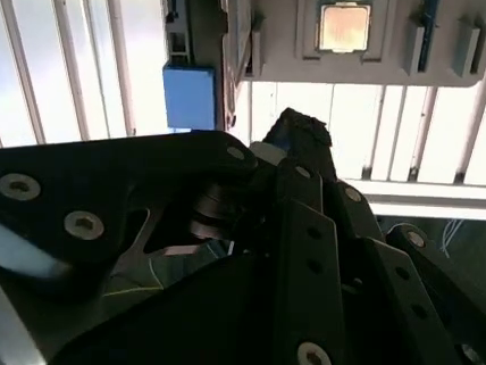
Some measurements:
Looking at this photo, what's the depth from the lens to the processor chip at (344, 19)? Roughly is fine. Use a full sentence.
The range from the camera to the processor chip at (344, 19) is 0.30 metres.
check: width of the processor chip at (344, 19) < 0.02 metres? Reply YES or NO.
NO.
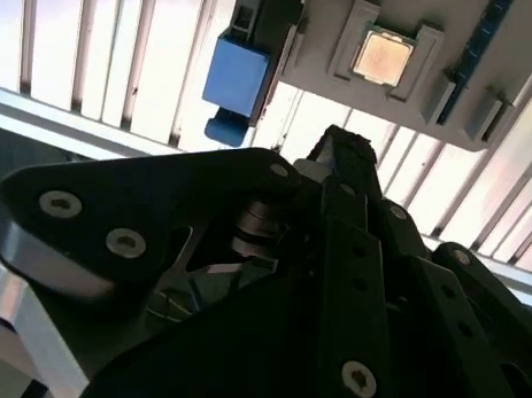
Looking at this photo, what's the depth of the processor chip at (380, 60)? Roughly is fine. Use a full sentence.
The range from the camera to the processor chip at (380, 60) is 0.31 metres.
